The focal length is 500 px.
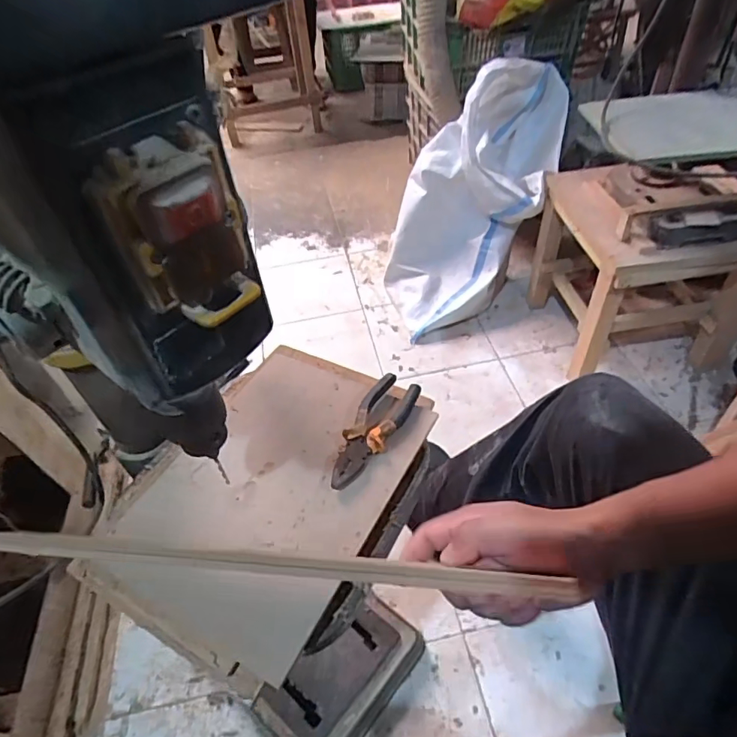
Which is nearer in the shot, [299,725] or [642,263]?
[299,725]

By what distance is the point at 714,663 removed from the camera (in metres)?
0.390

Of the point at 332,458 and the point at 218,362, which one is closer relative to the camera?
the point at 218,362

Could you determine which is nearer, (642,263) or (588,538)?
(588,538)

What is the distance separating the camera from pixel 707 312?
1.127 m

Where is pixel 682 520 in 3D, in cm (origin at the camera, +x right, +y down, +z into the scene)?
(22.6, 10.9, 36.3)

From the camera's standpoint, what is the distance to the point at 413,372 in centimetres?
129.0

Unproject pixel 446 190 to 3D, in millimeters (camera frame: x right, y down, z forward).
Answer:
(212, -481, 1360)

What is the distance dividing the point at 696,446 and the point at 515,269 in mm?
1139

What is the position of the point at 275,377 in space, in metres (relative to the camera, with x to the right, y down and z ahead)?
(-0.107, 0.010, 0.583)

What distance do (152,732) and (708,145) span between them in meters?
1.248

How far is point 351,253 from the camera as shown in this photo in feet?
5.576

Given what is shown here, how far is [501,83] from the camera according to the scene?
3.997ft

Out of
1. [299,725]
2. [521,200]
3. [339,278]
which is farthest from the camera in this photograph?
[339,278]

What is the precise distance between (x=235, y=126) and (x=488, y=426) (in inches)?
86.52

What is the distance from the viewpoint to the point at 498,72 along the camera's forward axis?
1.190 m

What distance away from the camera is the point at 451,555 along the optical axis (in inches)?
14.06

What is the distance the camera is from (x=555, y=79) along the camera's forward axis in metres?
1.276

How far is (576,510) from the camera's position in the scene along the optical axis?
37.6cm

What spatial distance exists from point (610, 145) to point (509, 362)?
0.584 meters

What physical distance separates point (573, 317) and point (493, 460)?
0.839 meters

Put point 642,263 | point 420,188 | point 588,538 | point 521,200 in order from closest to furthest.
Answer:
1. point 588,538
2. point 642,263
3. point 521,200
4. point 420,188

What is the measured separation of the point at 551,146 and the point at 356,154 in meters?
1.237
